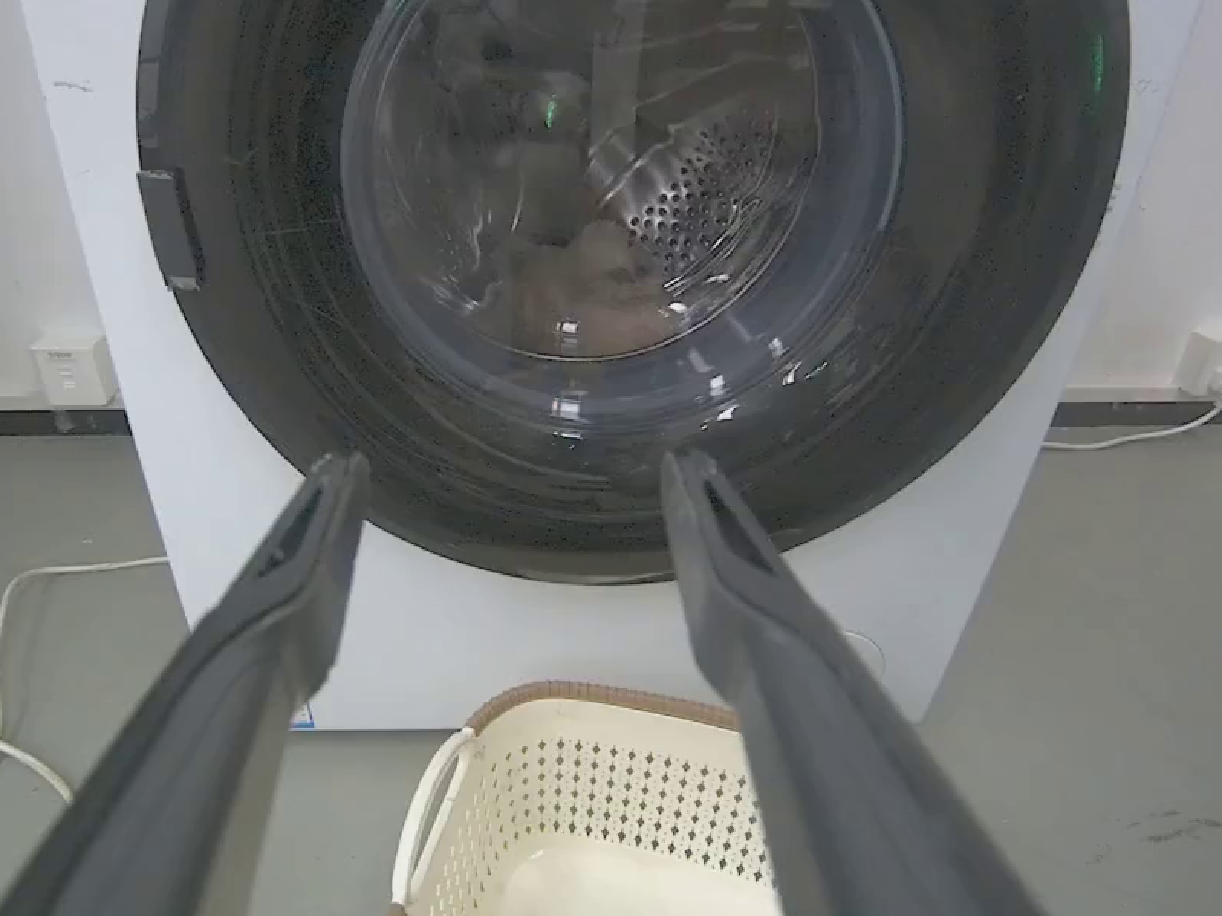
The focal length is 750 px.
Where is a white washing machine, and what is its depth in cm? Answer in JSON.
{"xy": [640, 175], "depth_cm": 44.8}
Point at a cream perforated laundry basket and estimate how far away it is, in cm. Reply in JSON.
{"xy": [578, 867], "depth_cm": 56.3}
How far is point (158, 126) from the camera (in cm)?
36.8
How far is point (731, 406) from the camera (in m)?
0.47
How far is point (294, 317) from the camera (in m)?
0.43
